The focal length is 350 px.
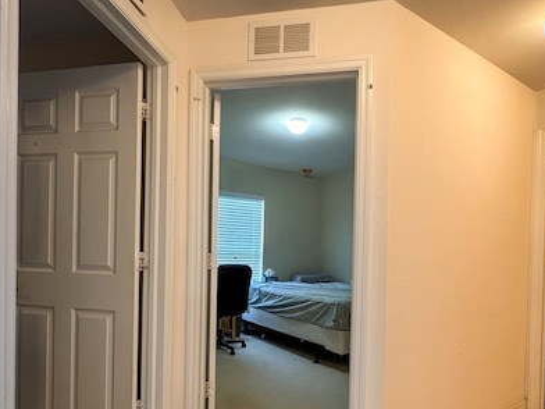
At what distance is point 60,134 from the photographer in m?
1.88

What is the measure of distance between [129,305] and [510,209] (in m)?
2.50

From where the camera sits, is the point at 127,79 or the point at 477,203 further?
the point at 477,203

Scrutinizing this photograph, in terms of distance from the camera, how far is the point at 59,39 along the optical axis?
7.49 ft

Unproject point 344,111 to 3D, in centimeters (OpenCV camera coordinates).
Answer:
(70, -86, 362)

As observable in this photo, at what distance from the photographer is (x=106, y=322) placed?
67.4 inches

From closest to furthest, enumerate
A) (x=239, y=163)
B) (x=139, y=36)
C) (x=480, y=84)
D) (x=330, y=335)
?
(x=139, y=36)
(x=480, y=84)
(x=330, y=335)
(x=239, y=163)

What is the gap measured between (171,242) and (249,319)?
3376mm

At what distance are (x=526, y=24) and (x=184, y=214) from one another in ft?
6.84

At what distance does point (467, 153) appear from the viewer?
7.23ft

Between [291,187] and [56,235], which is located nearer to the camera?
[56,235]

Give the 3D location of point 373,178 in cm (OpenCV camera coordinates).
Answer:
(50, -11, 177)

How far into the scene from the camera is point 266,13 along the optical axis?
1.97 m

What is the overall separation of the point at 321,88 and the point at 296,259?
12.3 ft

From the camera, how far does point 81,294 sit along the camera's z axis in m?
1.75

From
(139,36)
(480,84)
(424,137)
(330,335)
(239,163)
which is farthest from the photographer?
(239,163)

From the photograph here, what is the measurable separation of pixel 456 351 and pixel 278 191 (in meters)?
4.48

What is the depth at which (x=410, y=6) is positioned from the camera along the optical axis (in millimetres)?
1915

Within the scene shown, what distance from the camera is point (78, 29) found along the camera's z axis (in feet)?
7.20

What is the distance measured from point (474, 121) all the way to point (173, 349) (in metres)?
2.22

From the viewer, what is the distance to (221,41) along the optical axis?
6.62ft

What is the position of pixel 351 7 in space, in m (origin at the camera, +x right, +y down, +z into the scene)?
(0.39, -0.94, 1.90)

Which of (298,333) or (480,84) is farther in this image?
(298,333)
